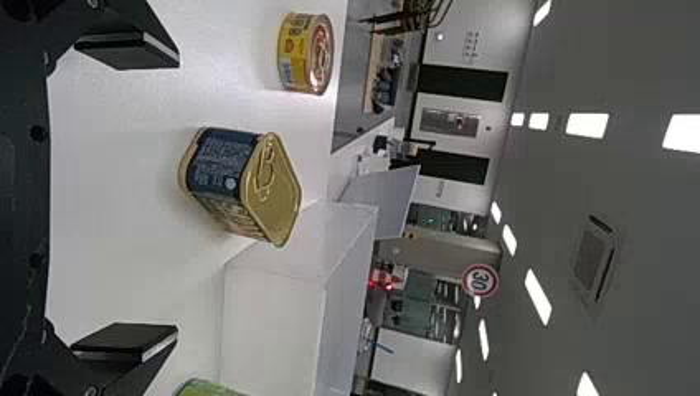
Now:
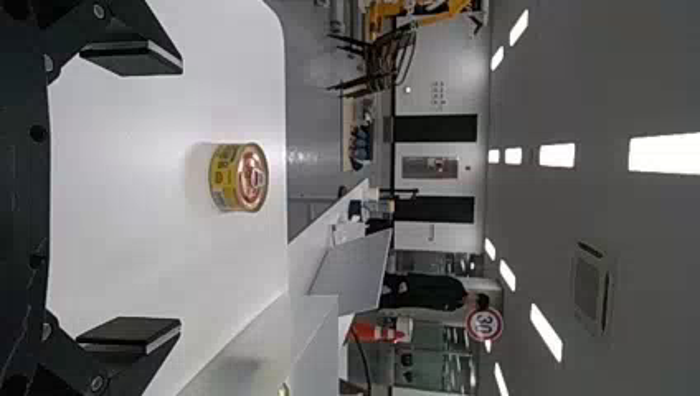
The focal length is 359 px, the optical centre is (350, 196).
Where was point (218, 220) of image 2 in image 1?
[279, 98]
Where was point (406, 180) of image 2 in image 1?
[423, 133]
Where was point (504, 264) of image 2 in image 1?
[507, 229]
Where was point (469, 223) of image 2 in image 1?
[479, 184]
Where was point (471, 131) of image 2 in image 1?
[498, 90]
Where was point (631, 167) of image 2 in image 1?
[666, 145]
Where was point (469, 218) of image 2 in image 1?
[480, 179]
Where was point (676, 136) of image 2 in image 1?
out of view
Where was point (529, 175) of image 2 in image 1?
[552, 142]
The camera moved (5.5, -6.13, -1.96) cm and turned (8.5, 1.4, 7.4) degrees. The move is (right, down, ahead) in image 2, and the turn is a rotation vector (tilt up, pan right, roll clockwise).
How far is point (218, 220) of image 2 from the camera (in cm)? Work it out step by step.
In image 1: (279, 98)
Lens distortion: small
Corrected for the turn = (279, 98) rotated by (-8.5, -1.4, -7.4) degrees = (263, 163)
Parallax in y = 163 − 220 = -57 px
Pixels from centre = 163 − 196 = -33 px
Depth = (focal length × move down − pixels from centre × move ahead) / parallax = (359 × (-6.13) − (-33) × (-1.96)) / (-57) = (-2200.67 − 64.68) / (-57) = -2265.35 / (-57) = 39.7 cm
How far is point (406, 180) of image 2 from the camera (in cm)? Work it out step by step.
In image 1: (423, 133)
Lens distortion: small
Corrected for the turn = (423, 133) rotated by (-8.5, -1.4, -7.4) degrees = (408, 179)
Parallax in x = 408 − 406 = 2 px, too small to triangulate
Depth by eye ≈ 1096.5 cm
